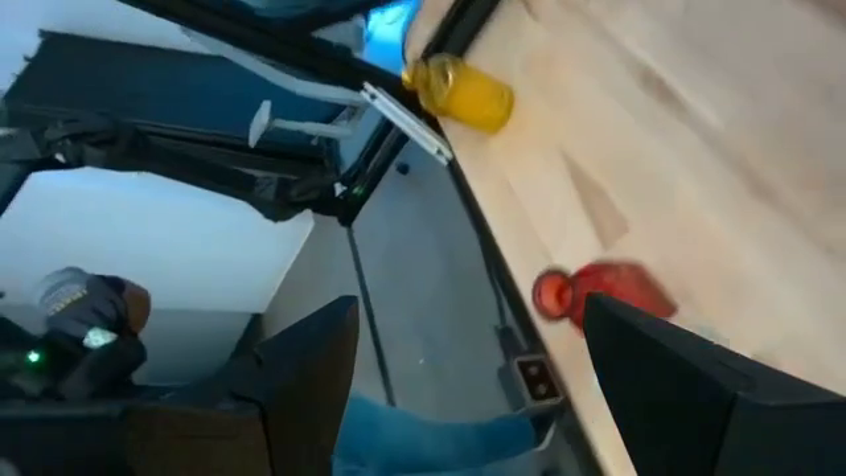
The distance from the fingertips to the yellow vase is 400 mm.
